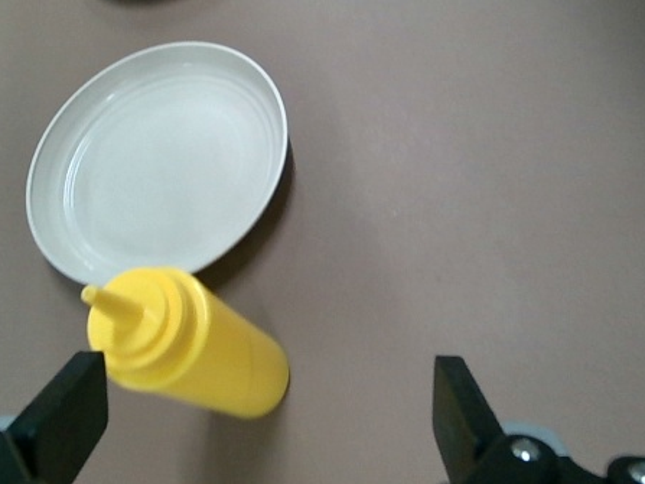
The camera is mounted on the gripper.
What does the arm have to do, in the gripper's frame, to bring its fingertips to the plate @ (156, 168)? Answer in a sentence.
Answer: The gripper-frame move from the fingertips to the plate @ (156, 168) is 102 mm left, 28 mm up and 256 mm forward.
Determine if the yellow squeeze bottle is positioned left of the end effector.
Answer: yep
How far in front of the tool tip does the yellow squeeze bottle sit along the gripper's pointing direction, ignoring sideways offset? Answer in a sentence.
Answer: To be level with the yellow squeeze bottle, the gripper must still advance 36 mm.
